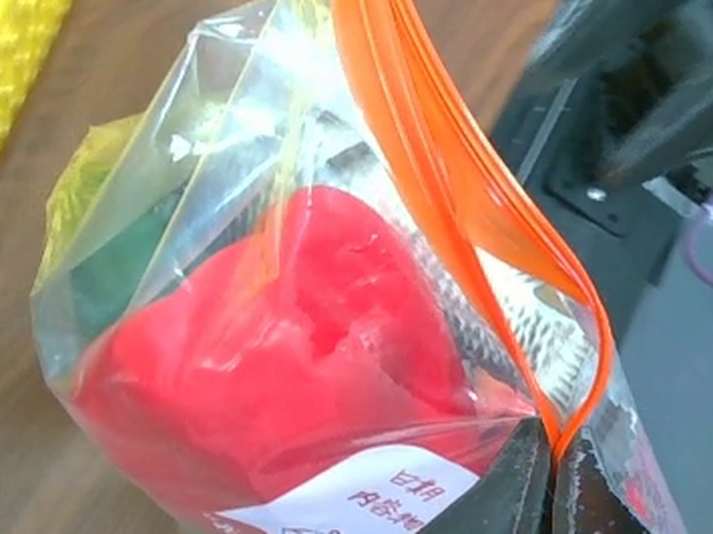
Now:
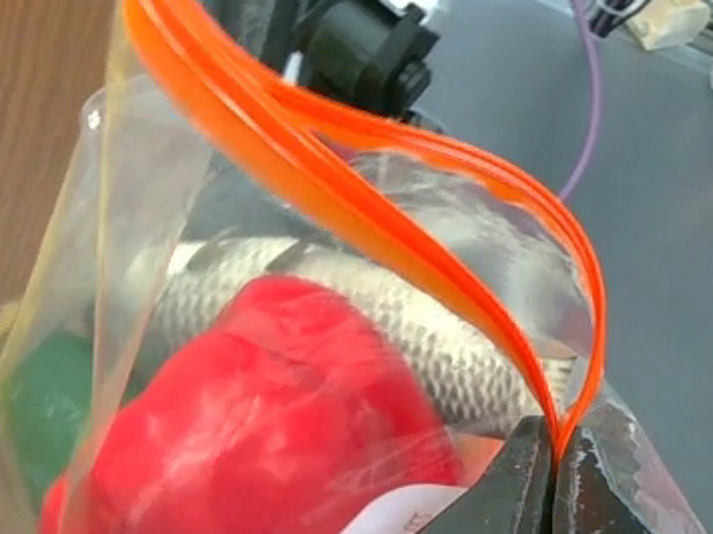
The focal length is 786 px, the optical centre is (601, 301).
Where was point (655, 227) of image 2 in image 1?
out of view
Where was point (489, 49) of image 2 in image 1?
out of view
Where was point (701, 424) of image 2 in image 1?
out of view
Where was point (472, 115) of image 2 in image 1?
out of view
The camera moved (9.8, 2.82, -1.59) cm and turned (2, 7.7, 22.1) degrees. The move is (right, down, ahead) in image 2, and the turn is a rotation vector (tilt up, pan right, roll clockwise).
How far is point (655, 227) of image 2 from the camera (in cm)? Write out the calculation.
Match in image 1: out of view, so can't triangulate
Depth ≈ 75.7 cm
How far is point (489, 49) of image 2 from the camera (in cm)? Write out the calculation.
Match in image 1: out of view, so can't triangulate
Depth ≈ 74.9 cm
